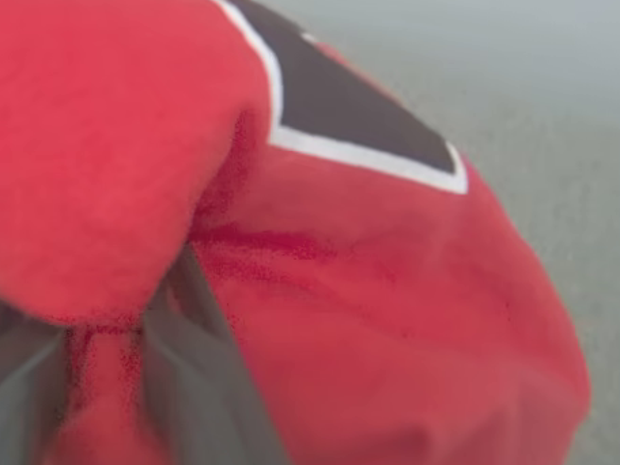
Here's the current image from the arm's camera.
- farther from viewpoint the spot at [438, 29] vs the spot at [567, 193]: the spot at [438, 29]
- farther target (the spot at [552, 79], the spot at [452, 90]): the spot at [552, 79]
- relative depth the spot at [547, 79] wrt the spot at [484, 131]: 18.9 centimetres
- straight-line distance the spot at [438, 29] to the spot at [547, 79]: 8.8 centimetres
